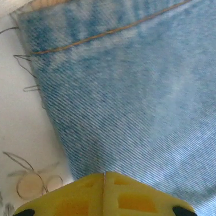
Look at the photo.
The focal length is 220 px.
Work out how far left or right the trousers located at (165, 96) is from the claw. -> 0.035 meters to the right
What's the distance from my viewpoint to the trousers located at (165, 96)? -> approximately 0.124 meters
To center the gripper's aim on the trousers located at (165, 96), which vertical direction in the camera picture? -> up
